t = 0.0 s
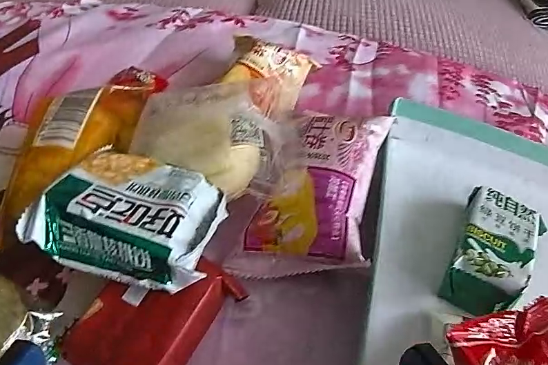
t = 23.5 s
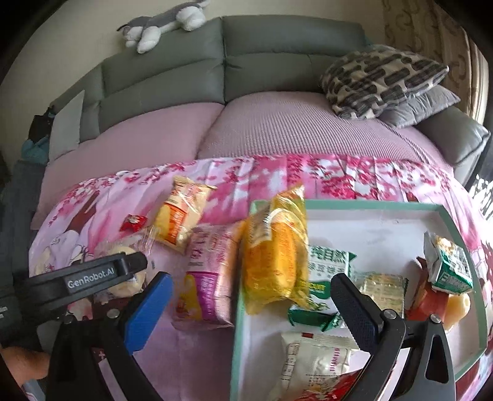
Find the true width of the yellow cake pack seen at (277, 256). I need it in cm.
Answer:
5.3 centimetres
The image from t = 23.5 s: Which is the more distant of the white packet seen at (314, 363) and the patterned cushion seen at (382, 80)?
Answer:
The patterned cushion
